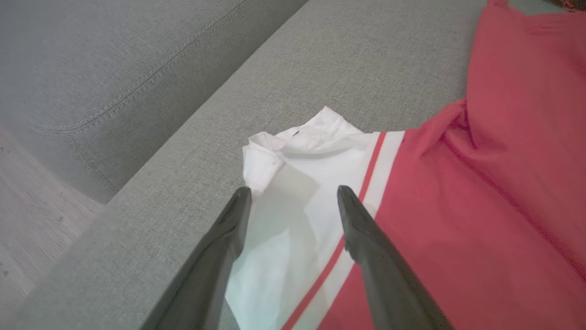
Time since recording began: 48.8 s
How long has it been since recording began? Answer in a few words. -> 48.8 seconds
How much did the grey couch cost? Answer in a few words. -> Can't tell from the photo
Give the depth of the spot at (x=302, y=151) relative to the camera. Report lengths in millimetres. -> 149
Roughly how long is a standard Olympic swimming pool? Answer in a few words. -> About 50 metres
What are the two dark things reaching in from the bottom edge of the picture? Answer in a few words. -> Gripper fingers
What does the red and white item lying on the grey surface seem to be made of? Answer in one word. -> Fabric
